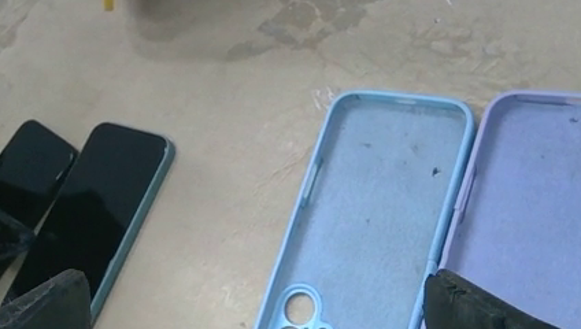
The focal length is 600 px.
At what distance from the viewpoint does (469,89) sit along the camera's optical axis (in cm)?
30.7

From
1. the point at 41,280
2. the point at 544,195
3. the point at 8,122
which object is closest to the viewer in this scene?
the point at 544,195

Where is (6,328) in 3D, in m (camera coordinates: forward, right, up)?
(0.098, -0.049, -0.028)

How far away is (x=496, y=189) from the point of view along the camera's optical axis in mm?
276

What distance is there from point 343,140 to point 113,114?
0.173m

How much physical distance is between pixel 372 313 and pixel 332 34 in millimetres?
168

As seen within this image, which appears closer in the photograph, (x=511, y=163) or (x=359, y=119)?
(x=511, y=163)

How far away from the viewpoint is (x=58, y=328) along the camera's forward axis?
120mm

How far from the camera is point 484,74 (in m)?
0.307

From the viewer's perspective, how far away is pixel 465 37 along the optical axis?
0.321m

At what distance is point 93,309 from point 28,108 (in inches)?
7.54

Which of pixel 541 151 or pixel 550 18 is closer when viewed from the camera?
pixel 541 151

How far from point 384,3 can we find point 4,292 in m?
0.300

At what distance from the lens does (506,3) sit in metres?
0.320

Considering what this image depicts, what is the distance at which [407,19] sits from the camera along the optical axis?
0.341 metres

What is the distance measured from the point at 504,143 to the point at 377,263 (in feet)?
0.268

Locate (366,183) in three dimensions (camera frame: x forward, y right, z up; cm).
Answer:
(30.4, 3.8, -1.0)

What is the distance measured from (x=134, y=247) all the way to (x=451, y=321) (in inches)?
10.08

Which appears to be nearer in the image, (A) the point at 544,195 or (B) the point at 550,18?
(A) the point at 544,195

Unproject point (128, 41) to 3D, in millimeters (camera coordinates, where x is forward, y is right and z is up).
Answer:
(432, -117, 87)

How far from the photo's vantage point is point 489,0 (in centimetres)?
32.4

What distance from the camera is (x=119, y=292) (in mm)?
340

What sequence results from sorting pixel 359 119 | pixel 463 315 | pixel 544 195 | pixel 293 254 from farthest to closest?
pixel 359 119 > pixel 293 254 > pixel 544 195 > pixel 463 315
